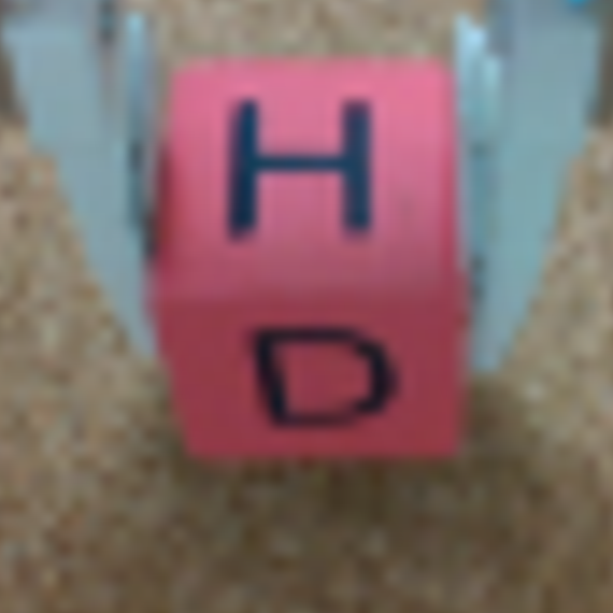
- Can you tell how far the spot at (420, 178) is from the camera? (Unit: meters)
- Around 0.175 m.
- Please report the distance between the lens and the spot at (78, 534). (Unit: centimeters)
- 20.0 cm from the camera.
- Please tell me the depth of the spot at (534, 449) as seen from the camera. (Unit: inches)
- Maybe 8.0 in.
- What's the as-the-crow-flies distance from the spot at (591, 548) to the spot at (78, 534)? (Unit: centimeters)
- 6.7 cm or so.
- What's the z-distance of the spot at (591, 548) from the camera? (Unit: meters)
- It's roughly 0.194 m from the lens.
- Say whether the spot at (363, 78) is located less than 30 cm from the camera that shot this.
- yes
